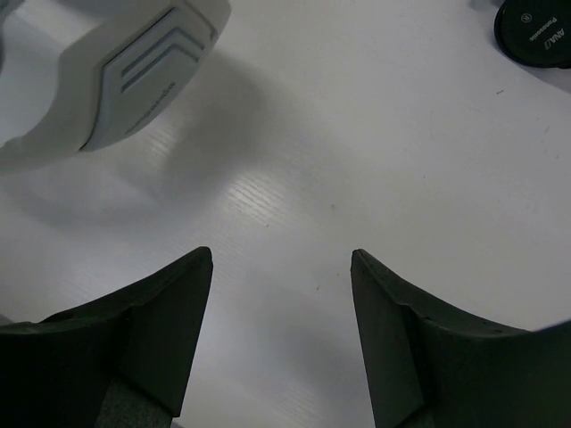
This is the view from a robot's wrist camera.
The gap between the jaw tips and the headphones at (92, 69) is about 0.105 m.
